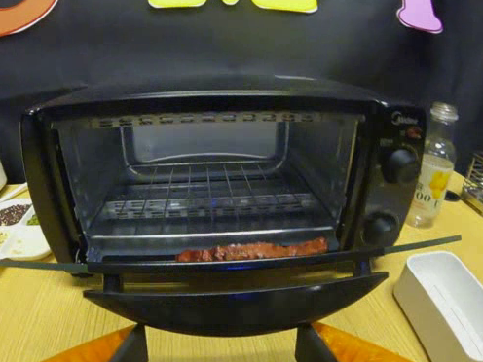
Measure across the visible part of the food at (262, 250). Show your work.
True size ≈ 13.6 cm
Opposite edges: (176, 257), (328, 245)
Size in pixels = √((328 − 176)² + (257 − 245)²) = 152 px
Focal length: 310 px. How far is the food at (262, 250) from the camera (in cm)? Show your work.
Depth = focal length × true size ÷ size in pixels = 310 × 13.6 ÷ 152 = 27.7 cm
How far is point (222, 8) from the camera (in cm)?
47.4
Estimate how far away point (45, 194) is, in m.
0.223
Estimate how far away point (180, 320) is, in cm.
10.5
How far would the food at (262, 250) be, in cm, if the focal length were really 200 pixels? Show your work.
Depth = focal length × true size ÷ size in pixels = 200 × 13.6 ÷ 152 = 17.9 cm
